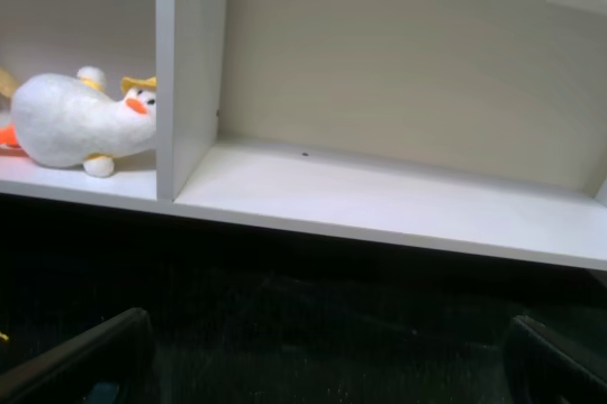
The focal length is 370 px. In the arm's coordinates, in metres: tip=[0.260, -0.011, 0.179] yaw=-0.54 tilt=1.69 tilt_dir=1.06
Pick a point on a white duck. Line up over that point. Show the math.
White duck: pixel (76, 128)
Going straight down, the gripper lands: below the image
Offset right in the image: about -0.204 m
Offset up in the image: about 0.184 m
Image right, in the arm's axes = (cos(yaw), sin(yaw)) = (cos(-0.54), sin(-0.54)) = (0.858, -0.514)
Image up, in the arm's axes = (-sin(yaw), cos(yaw)) = (0.514, 0.858)
Move = offset right * image right + offset up * image up = -0.204 * (0.858, -0.514) + 0.184 * (0.514, 0.858) = (-0.080, 0.263) m
Goal = tip + move = (0.260, -0.011) + (-0.080, 0.263) = (0.180, 0.252) m
Distance to move = sqrt((-0.080)^2 + 0.263^2) = 0.275 m
Already lined up (within 0.02 m)? 0.275 >= 0.02, so no
